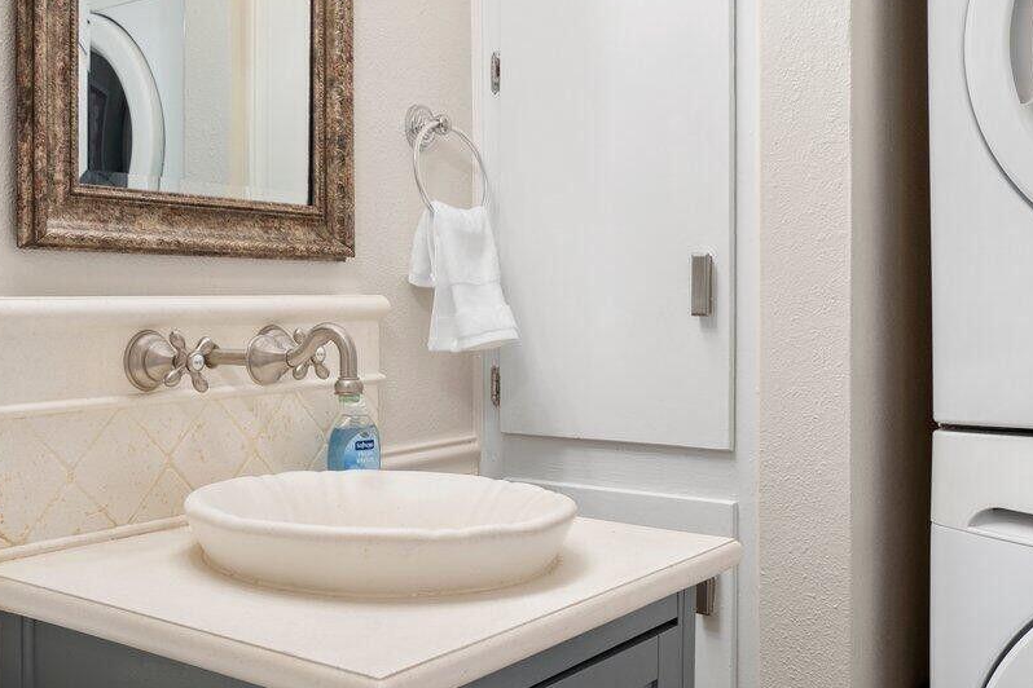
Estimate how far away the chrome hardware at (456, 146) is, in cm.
182.7
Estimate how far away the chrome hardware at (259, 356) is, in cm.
137.5
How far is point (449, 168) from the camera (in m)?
1.79
